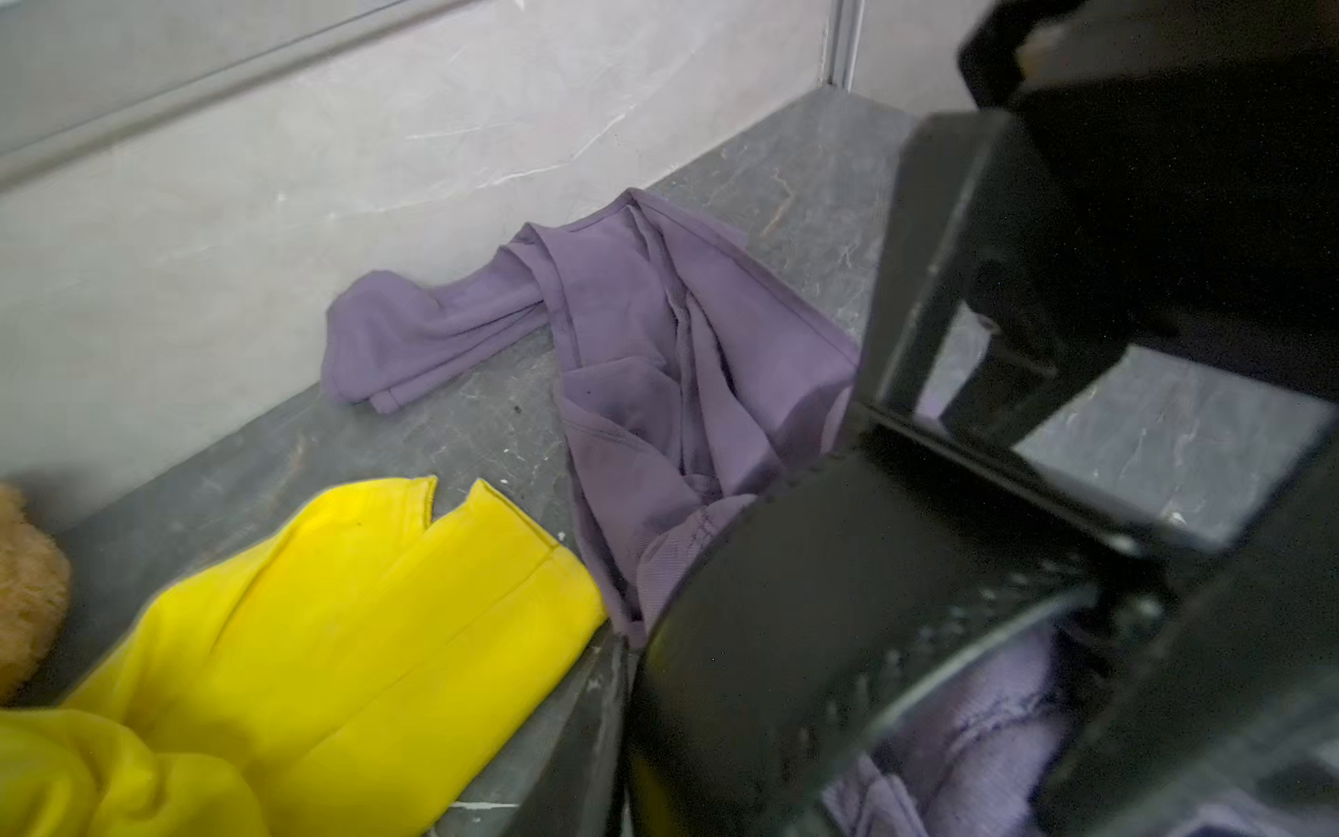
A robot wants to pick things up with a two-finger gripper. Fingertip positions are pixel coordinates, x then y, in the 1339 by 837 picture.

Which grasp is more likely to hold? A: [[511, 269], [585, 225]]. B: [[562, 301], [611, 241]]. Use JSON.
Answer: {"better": "A", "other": "slips"}

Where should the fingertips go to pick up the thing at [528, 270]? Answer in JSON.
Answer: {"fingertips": [[520, 281], [574, 226]]}

